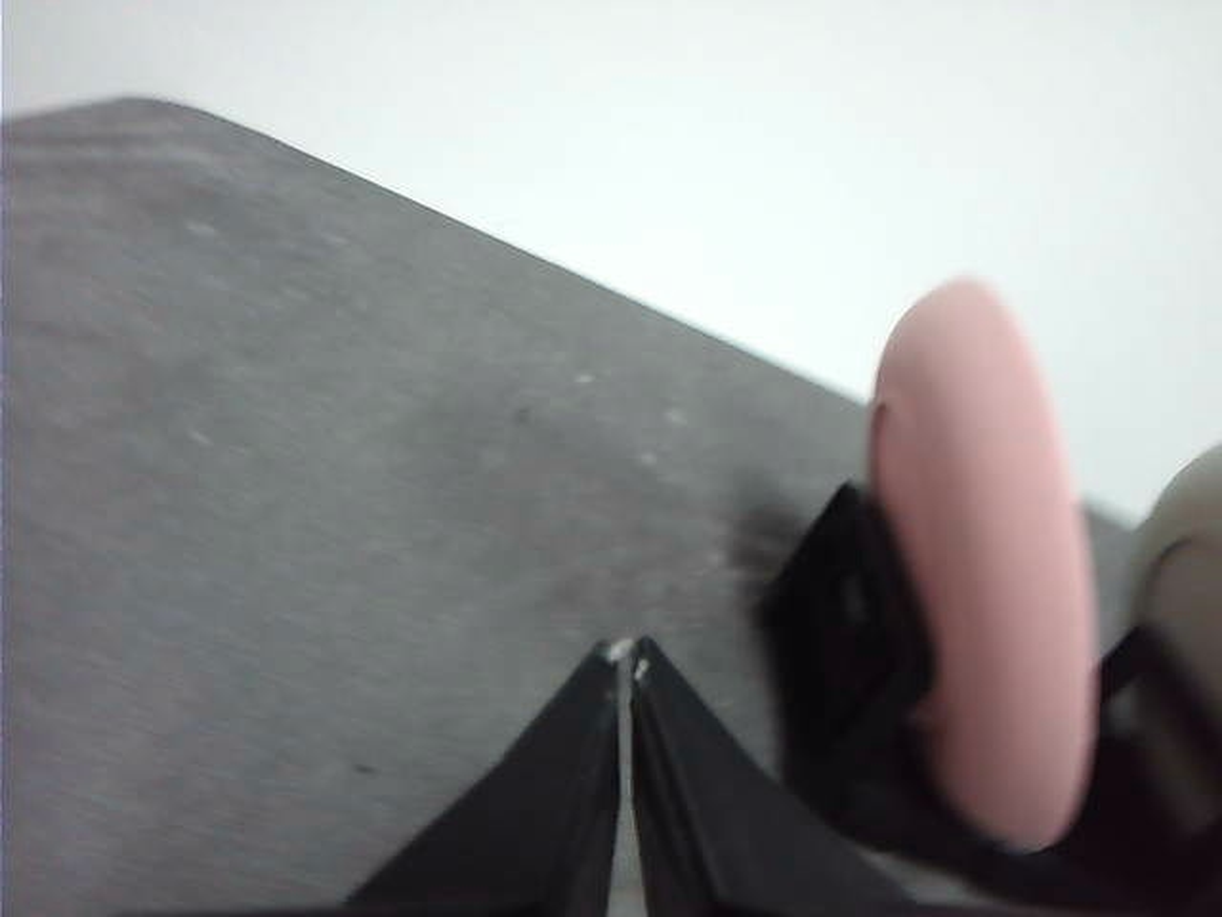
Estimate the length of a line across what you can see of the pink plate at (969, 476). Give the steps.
Real span ≈ 17.8 cm
Edges: (937, 291), (1043, 845)
Apparent span = √((1043 − 937)² + (845 − 291)²) = 564 px
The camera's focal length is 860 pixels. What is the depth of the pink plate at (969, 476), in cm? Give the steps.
Distance from the camera = focal length × real span / apparent span = 860 × 17.8 / 564 = 27.1 cm
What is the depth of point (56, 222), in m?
0.435
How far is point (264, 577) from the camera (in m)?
0.296
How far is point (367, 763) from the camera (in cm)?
25.4
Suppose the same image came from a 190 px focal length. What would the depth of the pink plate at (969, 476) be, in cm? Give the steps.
Distance from the camera = focal length × real span / apparent span = 190 × 17.8 / 564 = 6.0 cm
